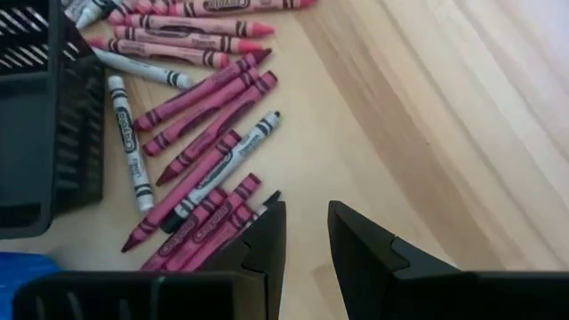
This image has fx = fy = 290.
Tell me the x, y and z of the crayon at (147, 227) as seen from the camera, in centimeters, with x right, y down, z forward.
(-7.5, 3.6, 15.8)
